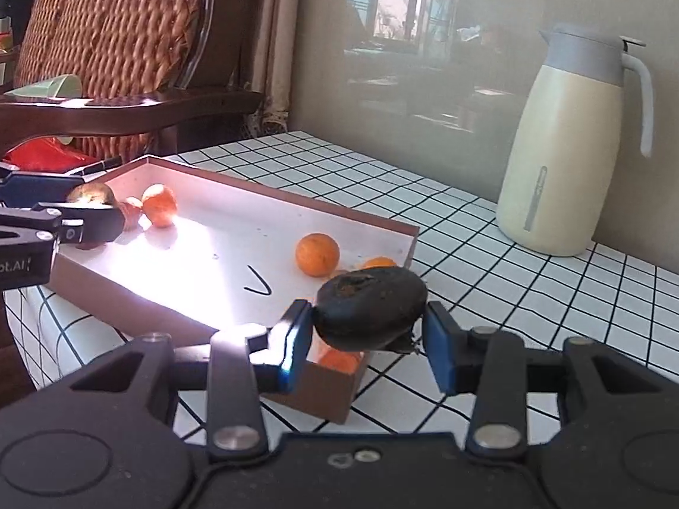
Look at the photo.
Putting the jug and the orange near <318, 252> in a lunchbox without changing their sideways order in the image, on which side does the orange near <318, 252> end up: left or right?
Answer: left
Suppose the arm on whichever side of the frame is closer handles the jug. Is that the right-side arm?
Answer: yes
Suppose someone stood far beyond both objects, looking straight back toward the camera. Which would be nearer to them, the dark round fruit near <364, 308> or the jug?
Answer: the jug
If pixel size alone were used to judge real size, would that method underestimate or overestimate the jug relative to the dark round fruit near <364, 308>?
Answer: underestimate
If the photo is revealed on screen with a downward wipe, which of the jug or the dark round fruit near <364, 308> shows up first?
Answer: the jug
